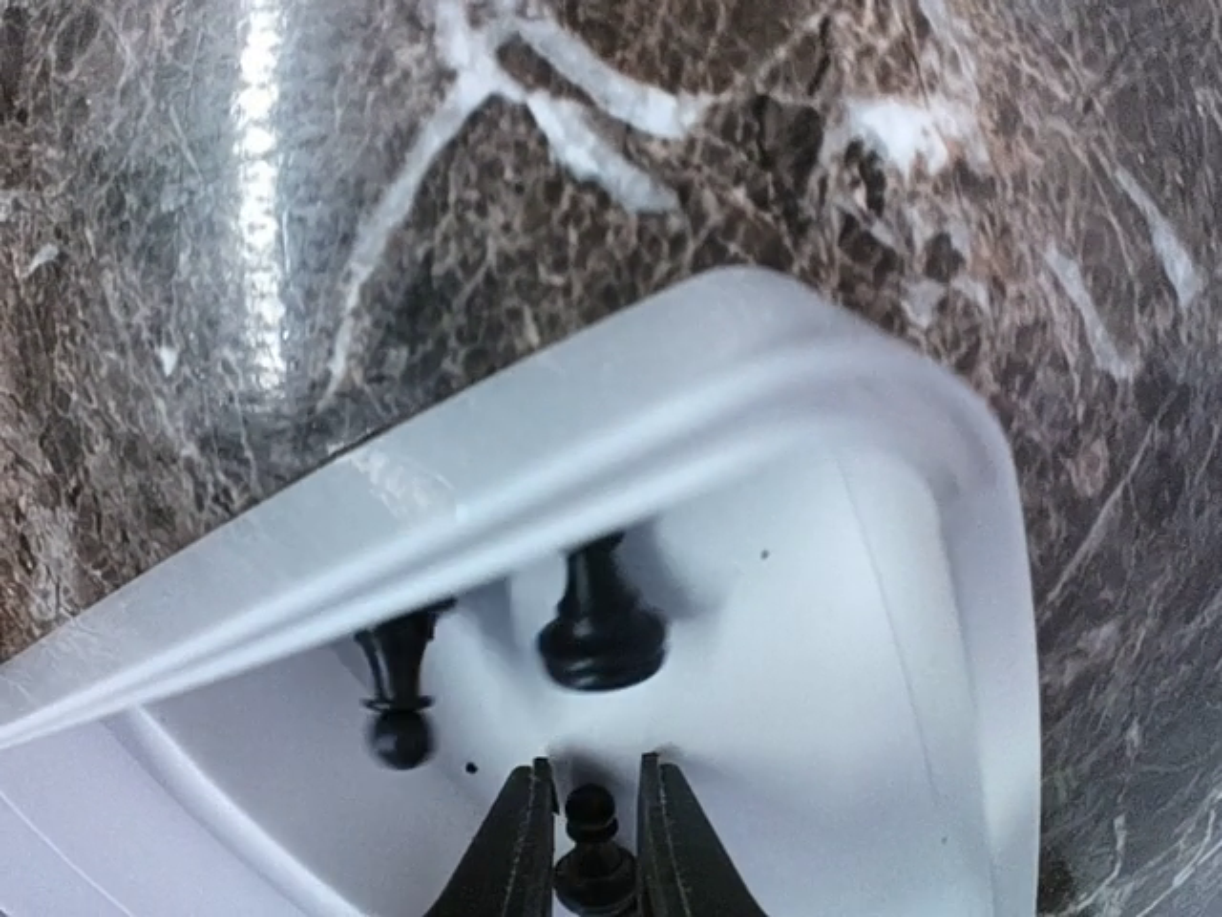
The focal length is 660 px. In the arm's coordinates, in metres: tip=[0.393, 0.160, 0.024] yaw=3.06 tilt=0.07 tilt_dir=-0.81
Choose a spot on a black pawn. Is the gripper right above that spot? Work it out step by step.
Black pawn: at (604, 640)
Going straight down, the gripper lands at: (598, 756)
Gap right in the image ≈ 0.001 m
Gap up in the image ≈ 0.035 m
Image right, in the arm's axes = (cos(yaw), sin(yaw)) = (cos(3.06), sin(3.06)) = (-0.997, 0.082)
Image up, in the arm's axes = (-sin(yaw), cos(yaw)) = (-0.082, -0.997)
Move = gap right * image right + gap up * image up = 0.001 * (-0.997, 0.082) + 0.035 * (-0.082, -0.997) = (-0.004, -0.035) m
New position = tip + move = (0.393, 0.160) + (-0.004, -0.035) = (0.389, 0.125) m
Distance to move = sqrt((-0.004)^2 + (-0.035)^2) = 0.035 m
Lined up (within 0.02 m)? 0.035 >= 0.02, so no
